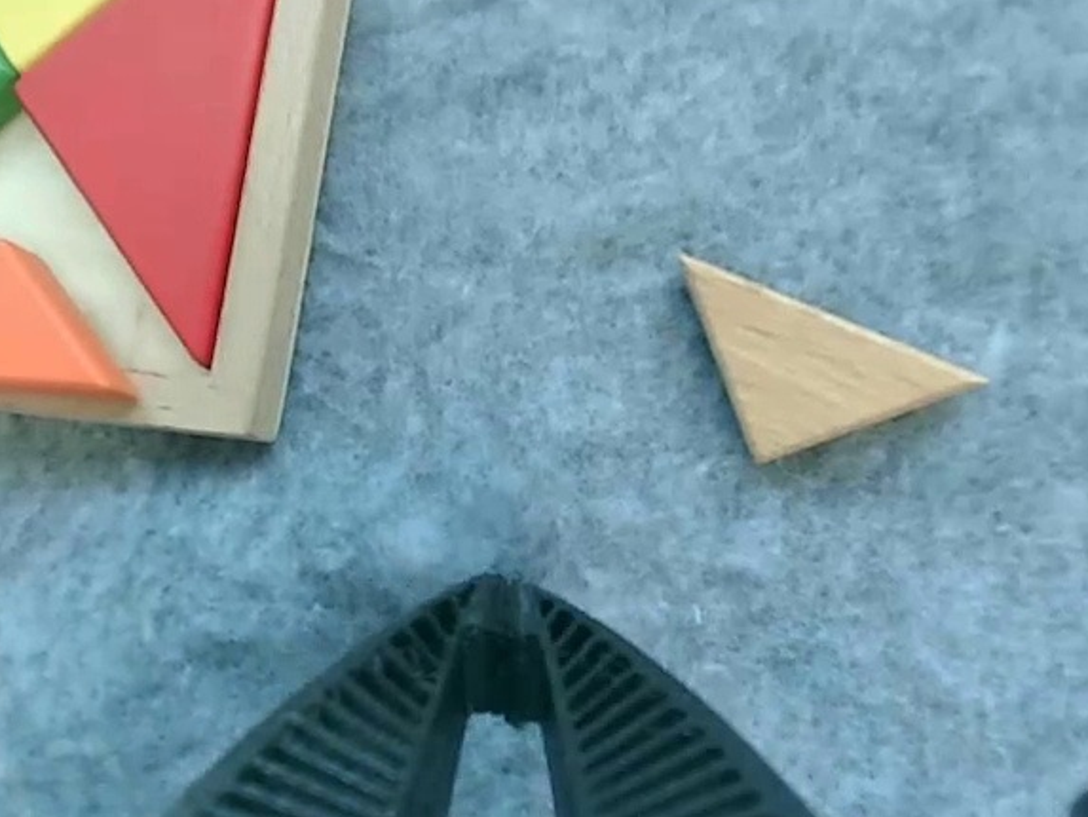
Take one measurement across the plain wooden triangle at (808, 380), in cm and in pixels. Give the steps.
True span ≈ 2.3 cm
Endpoints: (776, 459), (835, 315)
Apparent span = √((835 − 776)² + (459 − 315)²) = 156 px
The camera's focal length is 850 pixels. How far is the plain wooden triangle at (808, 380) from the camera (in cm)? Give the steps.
Depth = focal length × true span / apparent span = 850 × 2.3 / 156 = 12.5 cm
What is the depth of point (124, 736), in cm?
14.1
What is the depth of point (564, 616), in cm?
11.7
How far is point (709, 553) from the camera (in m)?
0.131
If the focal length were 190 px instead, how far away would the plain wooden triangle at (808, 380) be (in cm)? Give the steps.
Depth = focal length × true span / apparent span = 190 × 2.3 / 156 = 2.8 cm
